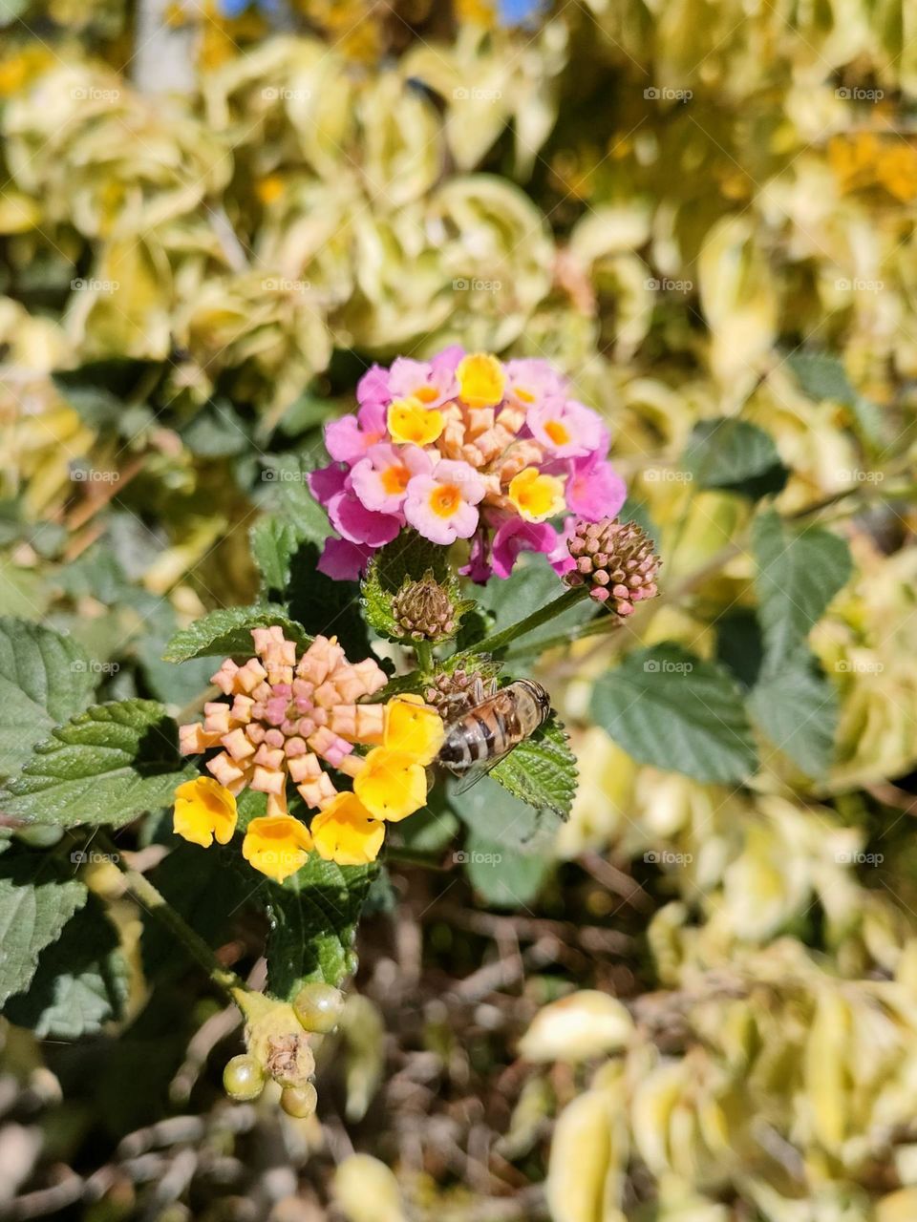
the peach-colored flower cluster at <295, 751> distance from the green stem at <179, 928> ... 3 centimetres.
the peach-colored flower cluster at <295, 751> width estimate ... 3 centimetres.
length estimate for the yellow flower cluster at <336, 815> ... 3 centimetres.
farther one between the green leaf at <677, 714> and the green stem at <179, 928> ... The green leaf.
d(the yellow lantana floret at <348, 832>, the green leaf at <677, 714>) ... 8 centimetres.
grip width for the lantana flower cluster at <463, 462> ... 4 centimetres.
